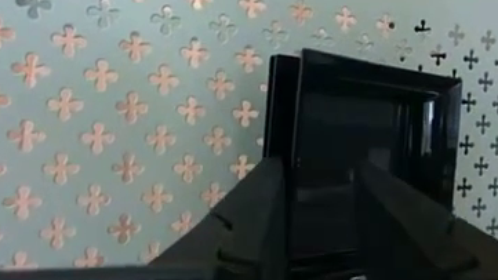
What distance separates the square black dish at <357, 111> from the camera?
13.1 cm
For alignment with the square black dish at <357, 111>, is a left correction of the hand required?
No
Give the up/down error between the gripper's forward axis and the square black dish at <357, 111>, measured in the wrist camera view.
Up 0.8 cm
